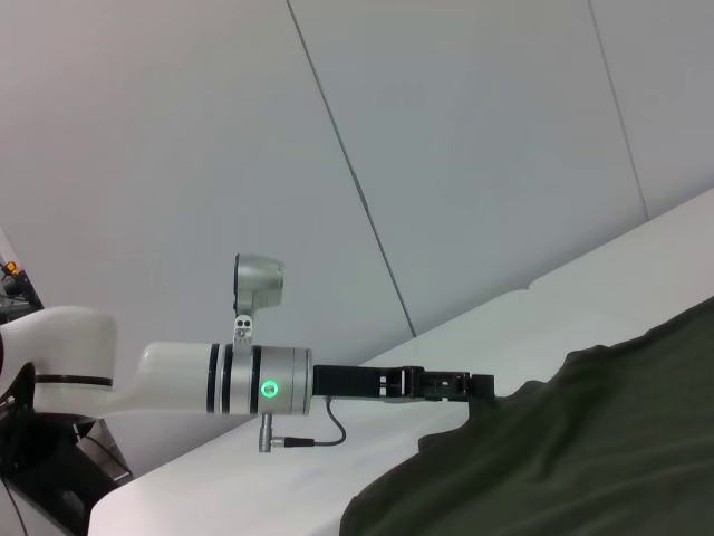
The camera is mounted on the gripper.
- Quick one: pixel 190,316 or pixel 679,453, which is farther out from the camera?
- pixel 190,316
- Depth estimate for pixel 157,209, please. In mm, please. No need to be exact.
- 800 millimeters
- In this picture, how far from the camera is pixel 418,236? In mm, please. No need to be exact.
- 910 millimeters
